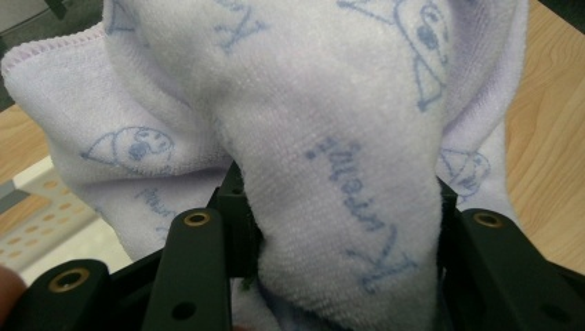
Operator: Where in the image can you see the towel?
Robot: (331,138)
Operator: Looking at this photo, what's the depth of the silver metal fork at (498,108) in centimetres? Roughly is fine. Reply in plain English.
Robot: There isn't a silver metal fork in this view.
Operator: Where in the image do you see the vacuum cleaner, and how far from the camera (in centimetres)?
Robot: No vacuum cleaner in view, so I can't say.
Operator: Please compute the straight-line distance between pixel (570,59) and pixel (50,182). (in centimetres) Roughly is fine. Reply in plain English.
Robot: A straight line from pixel (570,59) to pixel (50,182) would be 50 cm long.
